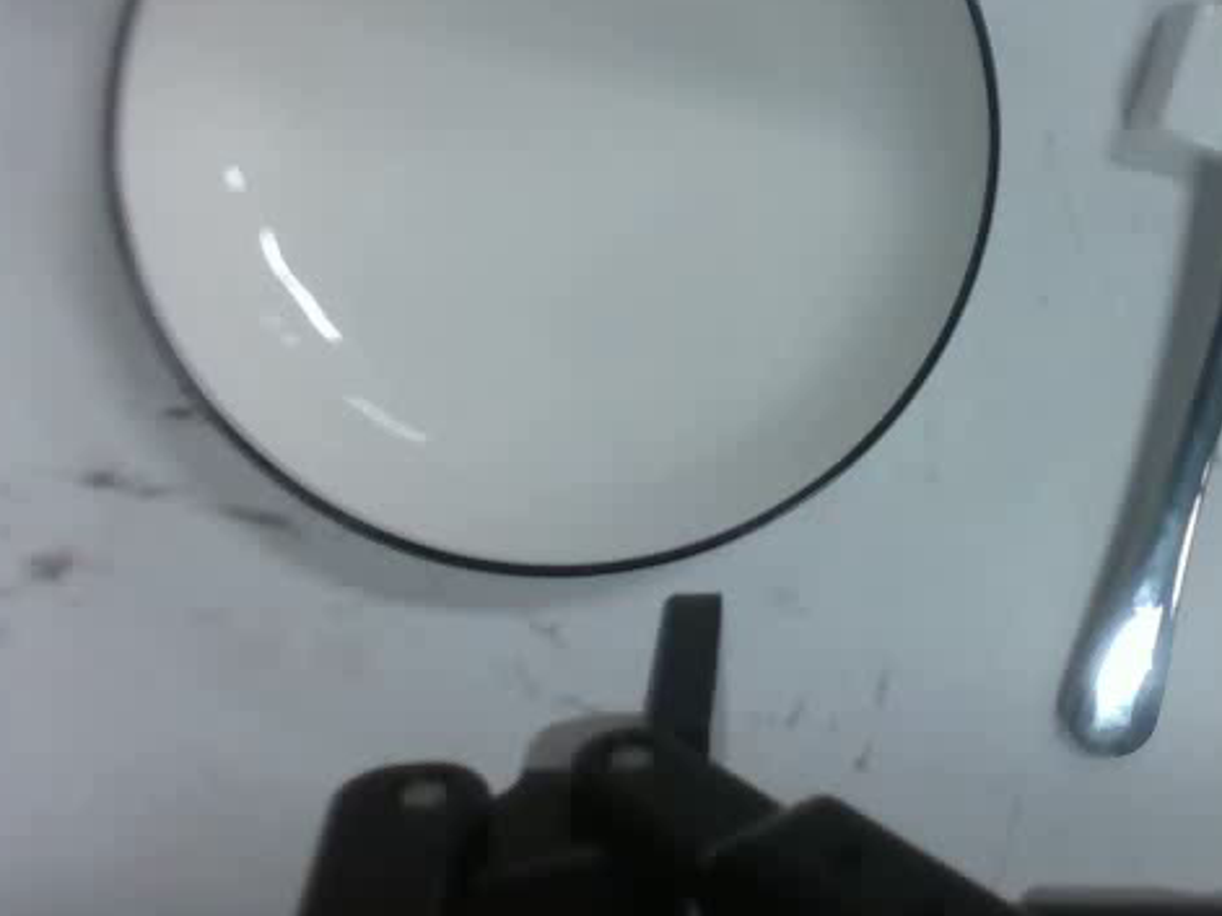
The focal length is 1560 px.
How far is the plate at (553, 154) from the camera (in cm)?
31.8
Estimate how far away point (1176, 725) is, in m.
0.377
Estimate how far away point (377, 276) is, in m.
0.341
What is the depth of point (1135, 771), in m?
0.376
